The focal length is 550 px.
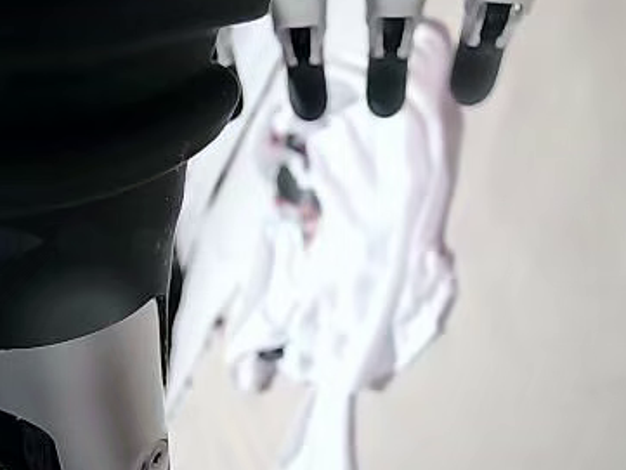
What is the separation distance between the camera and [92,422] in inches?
2.67

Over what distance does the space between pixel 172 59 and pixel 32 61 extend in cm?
1.6

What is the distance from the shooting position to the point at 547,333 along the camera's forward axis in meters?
0.271

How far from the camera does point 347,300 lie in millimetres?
406

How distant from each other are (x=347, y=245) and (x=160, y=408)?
34.6 centimetres

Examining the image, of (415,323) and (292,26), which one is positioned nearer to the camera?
(292,26)

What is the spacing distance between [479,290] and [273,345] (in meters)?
0.258

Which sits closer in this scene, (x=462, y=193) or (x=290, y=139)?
(x=462, y=193)

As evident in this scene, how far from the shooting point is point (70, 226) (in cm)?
5.4

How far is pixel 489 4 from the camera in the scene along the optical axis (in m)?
0.138

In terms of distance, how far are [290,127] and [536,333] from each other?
0.940 ft

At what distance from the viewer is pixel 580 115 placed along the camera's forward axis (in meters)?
0.283

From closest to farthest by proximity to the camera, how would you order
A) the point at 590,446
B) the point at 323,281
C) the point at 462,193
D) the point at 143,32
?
the point at 143,32 → the point at 590,446 → the point at 462,193 → the point at 323,281

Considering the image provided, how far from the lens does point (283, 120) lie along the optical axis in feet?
1.599

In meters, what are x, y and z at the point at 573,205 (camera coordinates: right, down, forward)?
(0.129, -0.015, 0.273)

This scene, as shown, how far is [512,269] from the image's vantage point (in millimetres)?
297

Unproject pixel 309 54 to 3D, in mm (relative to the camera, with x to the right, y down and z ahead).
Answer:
(-1, -50, 151)

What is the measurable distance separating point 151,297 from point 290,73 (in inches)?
4.10

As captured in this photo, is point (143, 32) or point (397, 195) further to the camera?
point (397, 195)

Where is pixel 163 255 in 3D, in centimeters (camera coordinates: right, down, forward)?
(-1.8, 0.3, 6.7)

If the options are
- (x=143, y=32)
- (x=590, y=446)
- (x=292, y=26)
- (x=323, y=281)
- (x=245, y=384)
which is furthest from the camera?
(x=245, y=384)

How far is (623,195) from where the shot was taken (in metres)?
0.252

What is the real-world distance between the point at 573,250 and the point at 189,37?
25.4 cm
